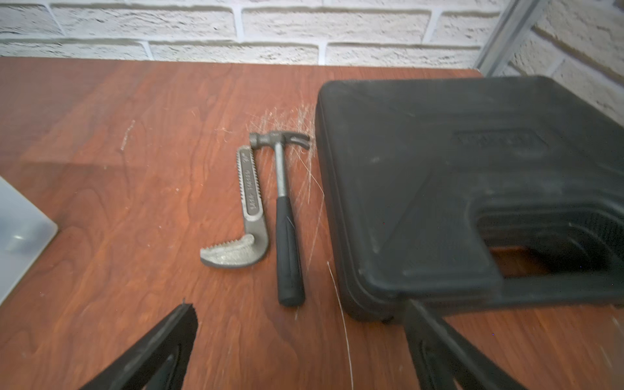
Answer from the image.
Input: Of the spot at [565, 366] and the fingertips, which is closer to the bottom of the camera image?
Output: The spot at [565, 366] is closer to the bottom edge than the fingertips.
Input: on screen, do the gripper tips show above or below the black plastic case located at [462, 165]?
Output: In the image, the gripper tips are below the black plastic case located at [462, 165].
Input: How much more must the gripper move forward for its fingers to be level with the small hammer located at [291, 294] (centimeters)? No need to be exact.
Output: About 3 cm.
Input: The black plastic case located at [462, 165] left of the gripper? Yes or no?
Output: No.
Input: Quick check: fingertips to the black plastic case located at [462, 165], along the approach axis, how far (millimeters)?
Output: Close to 73 mm.
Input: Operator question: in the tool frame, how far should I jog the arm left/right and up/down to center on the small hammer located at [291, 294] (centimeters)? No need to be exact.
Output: The gripper should go 1 cm to the left and 3 cm down.
